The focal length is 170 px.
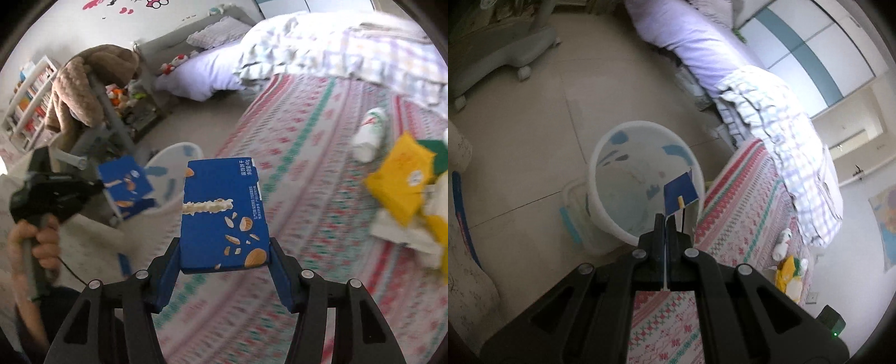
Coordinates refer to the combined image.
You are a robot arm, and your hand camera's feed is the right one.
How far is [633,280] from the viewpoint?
0.209 feet

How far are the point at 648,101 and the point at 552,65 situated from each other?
49.8cm

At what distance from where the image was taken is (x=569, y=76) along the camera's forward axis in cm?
55.0

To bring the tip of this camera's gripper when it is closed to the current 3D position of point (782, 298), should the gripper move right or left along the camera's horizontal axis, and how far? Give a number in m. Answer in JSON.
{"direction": "right", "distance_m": 0.046}

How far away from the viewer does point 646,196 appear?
1.312ft

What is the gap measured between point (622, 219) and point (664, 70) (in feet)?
3.008

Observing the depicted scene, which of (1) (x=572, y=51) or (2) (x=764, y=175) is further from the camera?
(1) (x=572, y=51)

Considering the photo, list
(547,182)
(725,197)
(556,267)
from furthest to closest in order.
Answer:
(547,182) → (556,267) → (725,197)

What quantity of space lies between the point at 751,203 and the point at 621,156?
29.2 centimetres

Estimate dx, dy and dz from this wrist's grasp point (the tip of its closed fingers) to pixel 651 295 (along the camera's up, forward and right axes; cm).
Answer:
(-11.7, 5.1, -1.6)

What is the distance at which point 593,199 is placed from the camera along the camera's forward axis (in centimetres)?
18.2

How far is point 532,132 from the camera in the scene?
41.5cm

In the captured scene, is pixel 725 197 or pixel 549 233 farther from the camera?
pixel 549 233

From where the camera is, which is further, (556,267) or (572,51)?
(572,51)

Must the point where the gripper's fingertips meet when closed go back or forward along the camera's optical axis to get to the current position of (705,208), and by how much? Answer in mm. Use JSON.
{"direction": "forward", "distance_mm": 146}

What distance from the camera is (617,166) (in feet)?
1.200

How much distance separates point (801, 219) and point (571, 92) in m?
0.947

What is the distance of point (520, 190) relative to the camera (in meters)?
0.352

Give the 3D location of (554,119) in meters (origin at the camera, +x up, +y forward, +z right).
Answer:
(0.193, 0.469, -0.374)

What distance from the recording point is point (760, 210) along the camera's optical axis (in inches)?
13.83

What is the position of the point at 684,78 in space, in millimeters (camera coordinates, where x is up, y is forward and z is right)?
(536, 829, 106)

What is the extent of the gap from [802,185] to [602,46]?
112.1cm

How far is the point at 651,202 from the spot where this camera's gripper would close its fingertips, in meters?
0.263

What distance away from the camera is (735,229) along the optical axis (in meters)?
0.284

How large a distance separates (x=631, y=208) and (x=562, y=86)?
0.552 meters

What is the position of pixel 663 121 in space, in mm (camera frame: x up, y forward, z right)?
(246, 738, -7)

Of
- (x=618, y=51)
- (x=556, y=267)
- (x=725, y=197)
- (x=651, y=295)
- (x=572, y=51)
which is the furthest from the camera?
(x=618, y=51)
